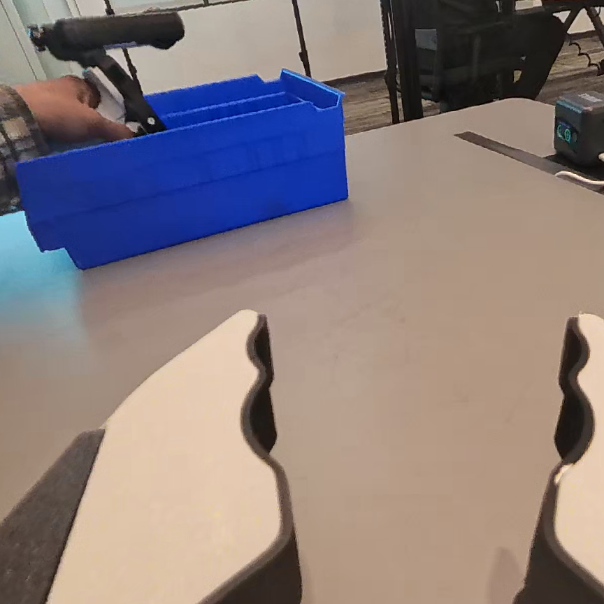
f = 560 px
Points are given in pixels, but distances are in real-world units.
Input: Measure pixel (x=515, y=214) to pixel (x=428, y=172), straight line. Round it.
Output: 16 centimeters
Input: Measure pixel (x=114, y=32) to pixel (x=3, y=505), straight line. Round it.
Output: 45 centimeters
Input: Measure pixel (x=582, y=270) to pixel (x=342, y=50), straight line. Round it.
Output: 535 centimeters
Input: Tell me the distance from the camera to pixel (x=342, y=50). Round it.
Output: 527 centimeters
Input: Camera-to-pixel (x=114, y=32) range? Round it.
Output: 60 centimeters
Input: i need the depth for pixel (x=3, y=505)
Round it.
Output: 32 centimeters
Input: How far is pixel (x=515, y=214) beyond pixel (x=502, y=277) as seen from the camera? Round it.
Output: 9 centimeters
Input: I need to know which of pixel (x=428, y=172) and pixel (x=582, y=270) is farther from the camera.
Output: Pixel (x=428, y=172)
